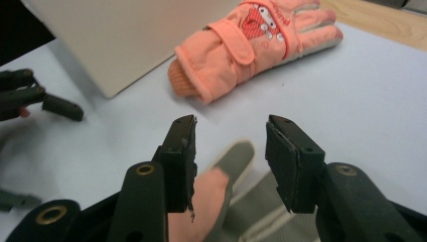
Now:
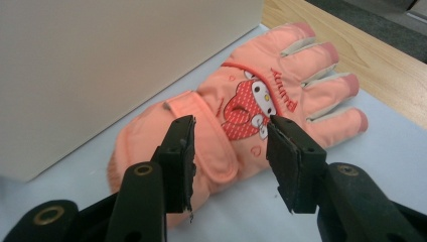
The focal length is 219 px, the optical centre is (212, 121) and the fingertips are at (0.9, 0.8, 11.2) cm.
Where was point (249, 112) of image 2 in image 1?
[258, 22]
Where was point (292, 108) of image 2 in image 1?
[287, 24]
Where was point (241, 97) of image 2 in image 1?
[252, 15]
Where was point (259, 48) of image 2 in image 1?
out of view
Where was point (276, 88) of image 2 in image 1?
[275, 12]
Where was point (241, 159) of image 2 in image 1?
[255, 52]
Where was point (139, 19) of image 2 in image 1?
out of view
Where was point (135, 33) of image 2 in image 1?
out of view
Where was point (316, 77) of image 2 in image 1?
[302, 8]
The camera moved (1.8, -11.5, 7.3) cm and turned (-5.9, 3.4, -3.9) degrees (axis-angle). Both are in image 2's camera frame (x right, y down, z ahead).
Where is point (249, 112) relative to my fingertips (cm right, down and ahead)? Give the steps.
In image 1: (258, 22)
Lens distortion: small
Without the rotation = (258, 22) rotated by (5.9, -3.4, 3.9) degrees = (254, -2)
Parallax in y = -2 − 112 = -114 px
Pixels from centre = -2 − 121 = -123 px
Depth = (focal length × move down − pixels from centre × move ahead) ÷ parallax = (219 × (-11.5) − (-123) × 7.3) ÷ (-114) = (-2518.5 − (-897.9)) ÷ (-114) = -1620.6 ÷ (-114) = 14.2 cm
Right of the camera = (x − centre x) × depth ÷ focal length = (249 − 212) × 14.2 ÷ 219 = 2.4 cm
Down from the camera = (y − centre y) × depth ÷ focal length = (112 − 121) × 14.2 ÷ 219 = -0.6 cm
Offset = (right, down, depth) − fingertips = (2.4, -0.6, 14.2) − (0.9, 0.8, 11.2) = (1.5, -1.4, 3.0) cm
Between the fingers? no
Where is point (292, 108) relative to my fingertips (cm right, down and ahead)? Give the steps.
In image 1: (287, 24)
Lens distortion: small
Without the rotation = (287, 24) rotated by (5.9, -3.4, 3.9) degrees = (284, 3)
Parallax in y = 3 − 108 = -105 px
Pixels from centre = 3 − 121 = -118 px
Depth = (focal length × move down − pixels from centre × move ahead) ÷ parallax = (219 × (-11.5) − (-118) × 7.3) ÷ (-105) = (-2518.5 − (-861.4)) ÷ (-105) = -1657.1 ÷ (-105) = 15.8 cm
Right of the camera = (x − centre x) × depth ÷ focal length = (292 − 212) × 15.8 ÷ 219 = 5.8 cm
Down from the camera = (y − centre y) × depth ÷ focal length = (108 − 121) × 15.8 ÷ 219 = -0.9 cm
Offset = (right, down, depth) − fingertips = (5.8, -0.9, 15.8) − (0.9, 0.8, 11.2) = (4.9, -1.7, 4.6) cm
Between the fingers? no
